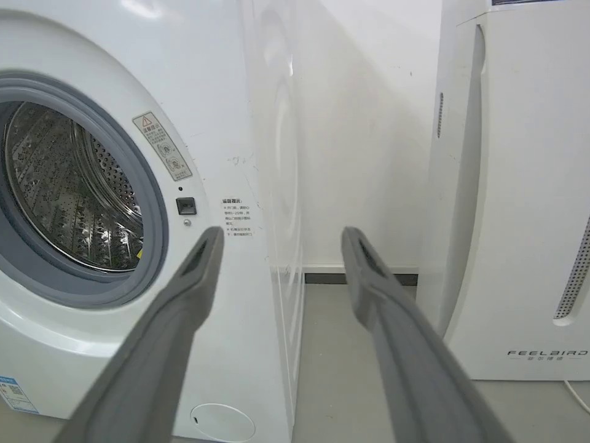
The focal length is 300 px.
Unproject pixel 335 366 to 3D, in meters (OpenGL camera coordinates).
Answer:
(0.095, -0.343, -0.721)

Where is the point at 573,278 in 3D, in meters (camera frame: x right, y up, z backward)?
(0.459, -0.094, -0.507)

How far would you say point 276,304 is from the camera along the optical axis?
416mm

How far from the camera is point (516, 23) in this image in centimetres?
37.3

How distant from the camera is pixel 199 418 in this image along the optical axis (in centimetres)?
51.6

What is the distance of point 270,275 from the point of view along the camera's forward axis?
37.2cm

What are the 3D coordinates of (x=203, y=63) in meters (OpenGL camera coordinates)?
(-0.087, 0.150, -0.279)

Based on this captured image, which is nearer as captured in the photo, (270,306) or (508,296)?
(270,306)

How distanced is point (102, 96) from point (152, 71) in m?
0.081

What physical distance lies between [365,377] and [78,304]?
23.46 inches

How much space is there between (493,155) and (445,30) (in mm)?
246

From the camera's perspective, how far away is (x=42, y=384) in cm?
53.4

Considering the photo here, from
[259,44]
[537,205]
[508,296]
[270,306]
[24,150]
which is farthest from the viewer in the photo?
[24,150]

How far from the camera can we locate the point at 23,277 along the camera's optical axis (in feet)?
1.473

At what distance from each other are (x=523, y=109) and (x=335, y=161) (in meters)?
0.461

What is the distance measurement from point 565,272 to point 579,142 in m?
0.216

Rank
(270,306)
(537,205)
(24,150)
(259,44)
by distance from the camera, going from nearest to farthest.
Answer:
1. (259,44)
2. (270,306)
3. (537,205)
4. (24,150)

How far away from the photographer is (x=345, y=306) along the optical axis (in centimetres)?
91.8

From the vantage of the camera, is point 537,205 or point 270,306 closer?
point 270,306

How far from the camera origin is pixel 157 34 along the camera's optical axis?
27.2cm

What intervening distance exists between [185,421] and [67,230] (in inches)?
19.34

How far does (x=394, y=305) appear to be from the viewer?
8.1 cm
